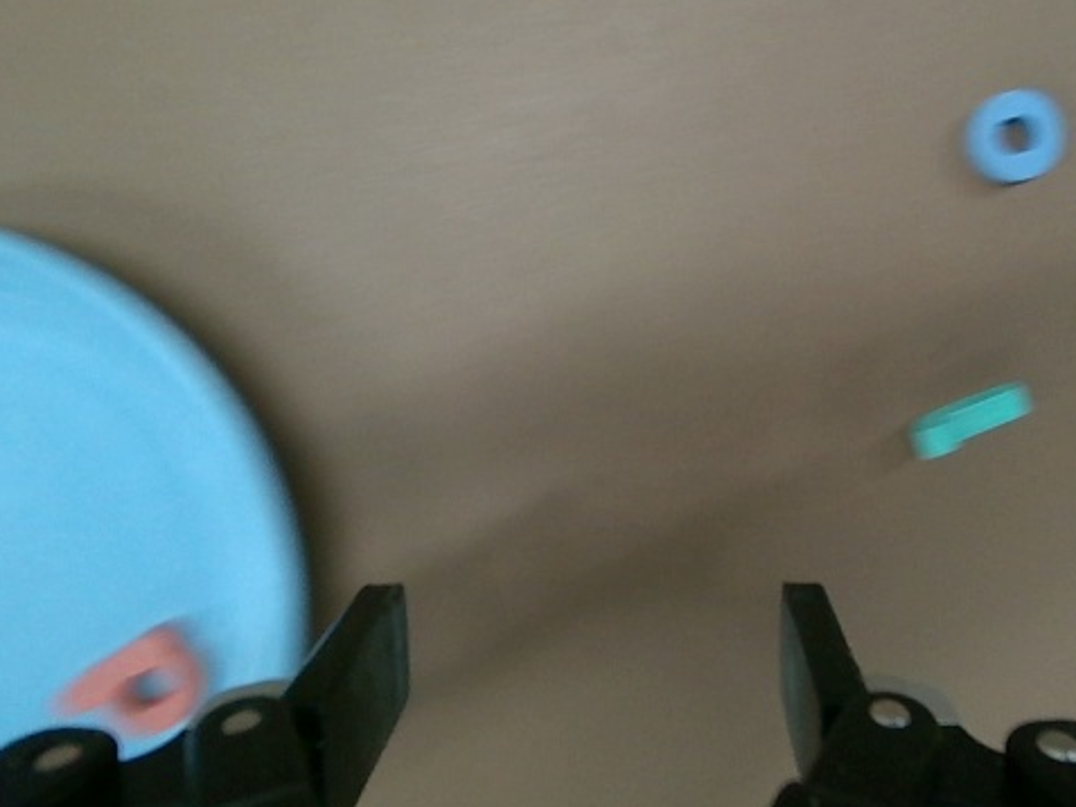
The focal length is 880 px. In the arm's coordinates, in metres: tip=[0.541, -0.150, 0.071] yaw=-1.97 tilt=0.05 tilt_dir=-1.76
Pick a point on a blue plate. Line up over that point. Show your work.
Blue plate: pixel (53, 485)
Where the gripper would land: (596, 491)
Gap right in the picture ~ -0.143 m
Gap up in the picture ~ 0.008 m
Picture right, in the arm's axes = (cos(yaw), sin(yaw)) = (cos(-1.97), sin(-1.97)) = (-0.389, -0.921)
Picture up, in the arm's axes = (-sin(yaw), cos(yaw)) = (0.921, -0.389)
Move = gap right * picture right + gap up * picture up = -0.143 * (-0.389, -0.921) + 0.008 * (0.921, -0.389) = (0.063, 0.129) m
Target = tip + move = (0.541, -0.150) + (0.063, 0.129) = (0.604, -0.021) m
Distance to move = sqrt(0.063**2 + 0.129**2) = 0.144 m
Already lined up (within 0.02 m)? 0.144 >= 0.02, so no
